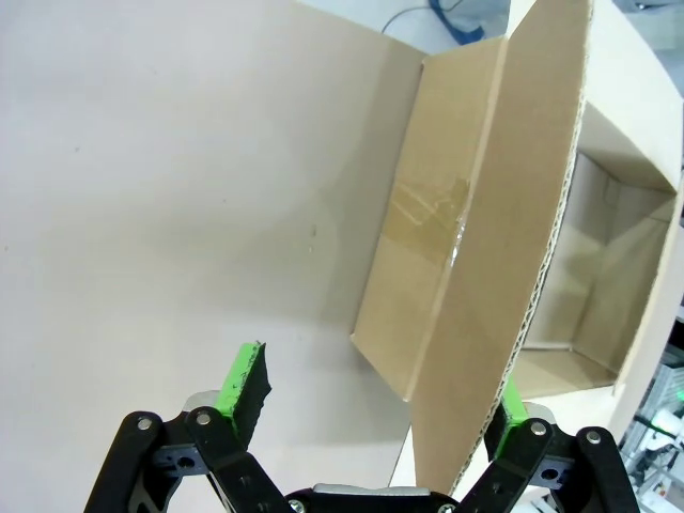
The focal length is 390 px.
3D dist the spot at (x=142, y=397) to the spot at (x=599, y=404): 47 cm
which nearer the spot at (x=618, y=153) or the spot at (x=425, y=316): the spot at (x=425, y=316)
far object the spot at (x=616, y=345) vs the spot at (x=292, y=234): the spot at (x=616, y=345)
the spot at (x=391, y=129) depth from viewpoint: 30 cm
